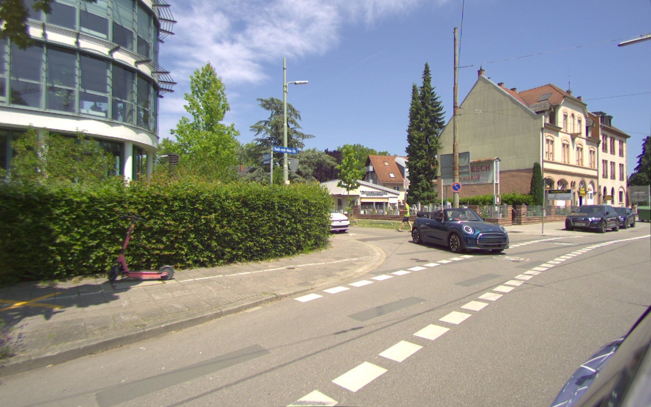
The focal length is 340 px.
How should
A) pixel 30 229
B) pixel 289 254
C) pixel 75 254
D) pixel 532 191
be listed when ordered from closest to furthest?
pixel 30 229 → pixel 75 254 → pixel 289 254 → pixel 532 191

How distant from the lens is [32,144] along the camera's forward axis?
9.57 m

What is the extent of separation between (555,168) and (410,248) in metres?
31.8

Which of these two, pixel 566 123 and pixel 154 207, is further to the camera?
pixel 566 123

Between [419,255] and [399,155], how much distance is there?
2558 inches

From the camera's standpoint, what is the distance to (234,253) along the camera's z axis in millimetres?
8249

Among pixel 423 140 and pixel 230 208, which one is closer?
pixel 230 208

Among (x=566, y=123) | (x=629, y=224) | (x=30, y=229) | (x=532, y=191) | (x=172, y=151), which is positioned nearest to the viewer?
(x=30, y=229)

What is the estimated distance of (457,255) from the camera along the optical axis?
1006 cm

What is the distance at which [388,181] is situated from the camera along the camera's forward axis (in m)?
65.5

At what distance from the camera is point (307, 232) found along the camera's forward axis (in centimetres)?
1011

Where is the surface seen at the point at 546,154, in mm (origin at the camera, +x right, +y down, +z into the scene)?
(22761, -4398, 34039)

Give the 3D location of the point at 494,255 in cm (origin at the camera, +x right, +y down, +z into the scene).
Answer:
(500, 156, 973)

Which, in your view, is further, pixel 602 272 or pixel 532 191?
pixel 532 191

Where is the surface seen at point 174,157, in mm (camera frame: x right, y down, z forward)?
(-9160, -2505, 21001)

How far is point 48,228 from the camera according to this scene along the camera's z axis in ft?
19.8

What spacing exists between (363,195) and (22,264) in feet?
108

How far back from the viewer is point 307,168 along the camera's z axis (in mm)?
70429

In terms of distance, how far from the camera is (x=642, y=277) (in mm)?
6874

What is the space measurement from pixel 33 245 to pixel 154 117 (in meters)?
12.3

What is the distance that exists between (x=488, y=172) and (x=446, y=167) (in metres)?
4.75

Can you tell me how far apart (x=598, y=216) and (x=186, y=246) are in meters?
23.8

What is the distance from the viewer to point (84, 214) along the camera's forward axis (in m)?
6.36
